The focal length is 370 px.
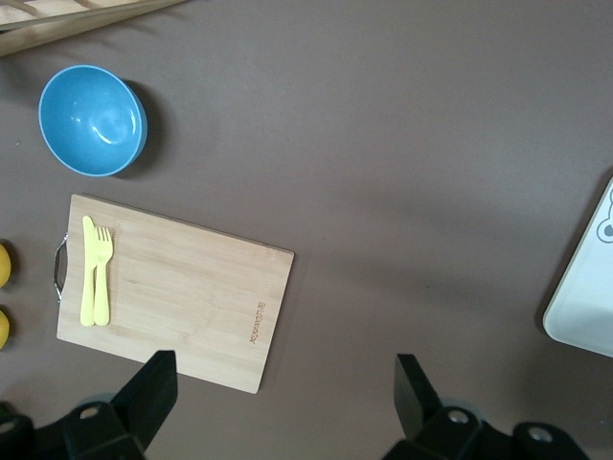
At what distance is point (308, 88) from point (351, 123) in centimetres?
7.2

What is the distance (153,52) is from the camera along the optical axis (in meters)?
0.491

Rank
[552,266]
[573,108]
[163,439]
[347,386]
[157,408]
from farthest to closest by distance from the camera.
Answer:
[163,439], [347,386], [552,266], [573,108], [157,408]

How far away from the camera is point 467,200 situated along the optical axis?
51.1cm

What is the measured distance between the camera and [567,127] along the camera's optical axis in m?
0.483

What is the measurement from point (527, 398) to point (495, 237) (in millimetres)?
267

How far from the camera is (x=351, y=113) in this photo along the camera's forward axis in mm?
494

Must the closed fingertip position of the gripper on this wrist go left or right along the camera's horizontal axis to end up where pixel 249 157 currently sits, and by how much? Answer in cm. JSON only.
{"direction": "left", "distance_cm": 7.3}

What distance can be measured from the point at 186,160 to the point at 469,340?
493 mm

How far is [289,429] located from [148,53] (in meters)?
0.604

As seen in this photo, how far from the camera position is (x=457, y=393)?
577 millimetres

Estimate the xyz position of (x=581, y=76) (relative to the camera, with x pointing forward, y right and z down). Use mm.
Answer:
(468, 347, -201)

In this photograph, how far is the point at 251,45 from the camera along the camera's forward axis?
0.482 meters

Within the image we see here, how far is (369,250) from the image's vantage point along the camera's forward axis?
535 mm

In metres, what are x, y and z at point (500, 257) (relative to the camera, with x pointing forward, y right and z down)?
(0.526, 0.272, 0.033)

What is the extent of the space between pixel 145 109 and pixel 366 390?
0.530 meters

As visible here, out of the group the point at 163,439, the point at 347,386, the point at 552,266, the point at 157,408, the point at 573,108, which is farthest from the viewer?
the point at 163,439

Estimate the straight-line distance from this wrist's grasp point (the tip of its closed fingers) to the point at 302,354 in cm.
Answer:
43.1

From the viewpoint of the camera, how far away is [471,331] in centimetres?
55.3

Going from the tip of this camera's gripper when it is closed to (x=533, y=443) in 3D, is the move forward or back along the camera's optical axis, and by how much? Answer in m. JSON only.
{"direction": "back", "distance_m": 0.070}

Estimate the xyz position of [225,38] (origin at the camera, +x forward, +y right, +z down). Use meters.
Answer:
(0.482, -0.110, -0.255)

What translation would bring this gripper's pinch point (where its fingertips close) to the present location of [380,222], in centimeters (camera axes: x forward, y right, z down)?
(36.1, 11.1, -7.8)

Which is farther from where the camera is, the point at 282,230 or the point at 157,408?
the point at 282,230

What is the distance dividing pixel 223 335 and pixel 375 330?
0.759ft

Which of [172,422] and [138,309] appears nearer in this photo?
[138,309]

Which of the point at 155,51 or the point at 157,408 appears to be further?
the point at 155,51

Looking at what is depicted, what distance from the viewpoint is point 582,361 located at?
1.817ft
